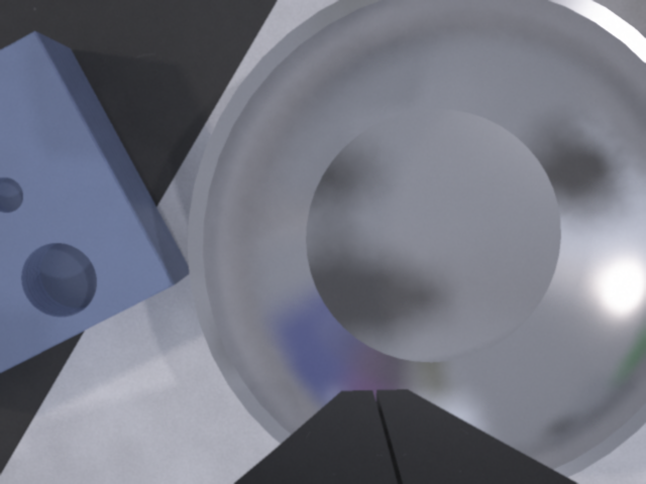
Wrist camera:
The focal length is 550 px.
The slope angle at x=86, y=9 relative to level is 0°.
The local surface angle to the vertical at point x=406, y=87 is 52°.
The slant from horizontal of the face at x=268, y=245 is 40°.
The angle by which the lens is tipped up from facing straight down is 7°.
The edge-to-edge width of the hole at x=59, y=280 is 0.02 m.
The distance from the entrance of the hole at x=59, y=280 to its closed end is 0.01 m.
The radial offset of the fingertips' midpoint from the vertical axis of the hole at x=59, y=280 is 0.09 m.
